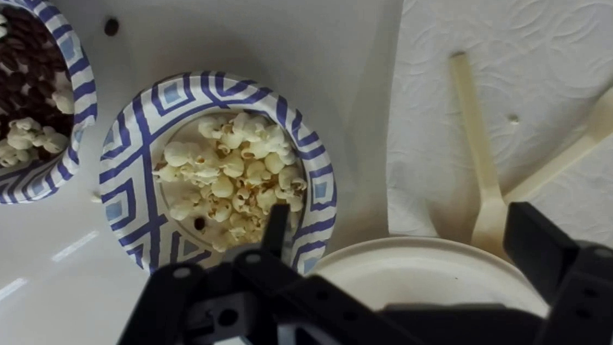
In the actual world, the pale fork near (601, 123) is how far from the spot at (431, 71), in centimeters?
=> 10.5 centimetres
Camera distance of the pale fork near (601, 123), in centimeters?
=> 23.1 centimetres
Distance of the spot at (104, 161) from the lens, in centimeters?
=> 25.2 centimetres
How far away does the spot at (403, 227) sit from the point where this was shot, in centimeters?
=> 26.1 centimetres
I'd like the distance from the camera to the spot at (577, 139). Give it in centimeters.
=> 23.6 centimetres
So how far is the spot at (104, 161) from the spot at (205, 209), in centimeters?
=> 7.2 centimetres
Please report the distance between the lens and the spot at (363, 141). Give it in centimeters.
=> 26.0 centimetres
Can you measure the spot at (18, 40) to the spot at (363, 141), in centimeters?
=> 23.2 centimetres
